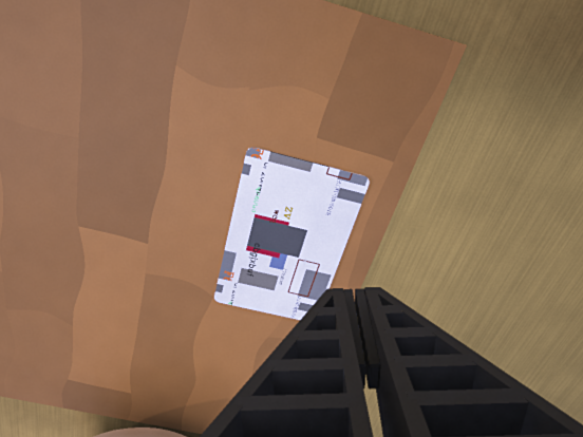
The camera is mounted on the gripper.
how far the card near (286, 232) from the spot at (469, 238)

8.5 centimetres

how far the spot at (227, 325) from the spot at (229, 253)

4.7 centimetres

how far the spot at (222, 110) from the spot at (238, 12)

3.7 centimetres

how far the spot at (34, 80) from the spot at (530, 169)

20.5 centimetres

